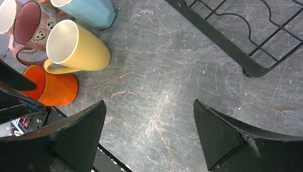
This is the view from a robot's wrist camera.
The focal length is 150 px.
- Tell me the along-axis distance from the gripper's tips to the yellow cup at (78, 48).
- 13.0 centimetres
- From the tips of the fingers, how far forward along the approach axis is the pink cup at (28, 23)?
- 19.2 centimetres
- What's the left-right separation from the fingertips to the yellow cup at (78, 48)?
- Left: 11.9 centimetres
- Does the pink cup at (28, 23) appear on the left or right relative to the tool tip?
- Left
